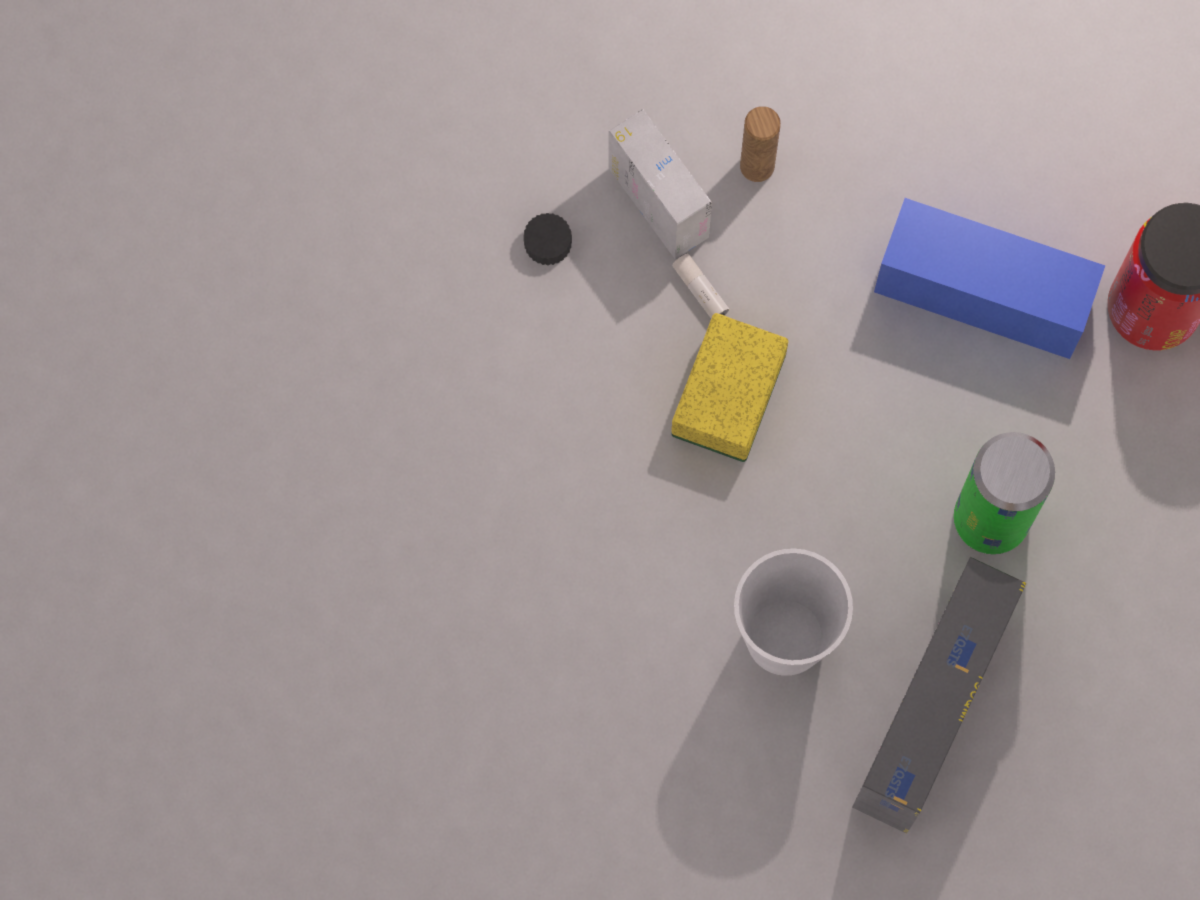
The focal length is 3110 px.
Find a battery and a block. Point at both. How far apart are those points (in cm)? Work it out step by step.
Battery: pixel (700, 286), depth ≈ 217.4 cm
Block: pixel (988, 278), depth ≈ 212.2 cm
Difference in the image plane ≈ 19.5 cm
Depth difference = 217.4 − 212.2 = 5.2 cm
Distance = √(difference in the image plane² + depth difference²) = √(19.5² + 5.2²) = 20.2 cm
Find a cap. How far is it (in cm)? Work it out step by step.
Position in the image: (547, 239)
Edge pixels: (547, 213), (547, 264)
Span in the image = 264 − 213 = 51 px
Physical span ≈ 3.7 cm
Depth = focal length × physical span / span in the image = 3110 × 3.7 / 51 = 225.6 cm
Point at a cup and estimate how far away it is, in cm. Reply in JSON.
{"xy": [792, 610], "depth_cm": 212.5}
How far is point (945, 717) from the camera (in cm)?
201.3
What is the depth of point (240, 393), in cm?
217.1
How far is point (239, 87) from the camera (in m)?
2.230
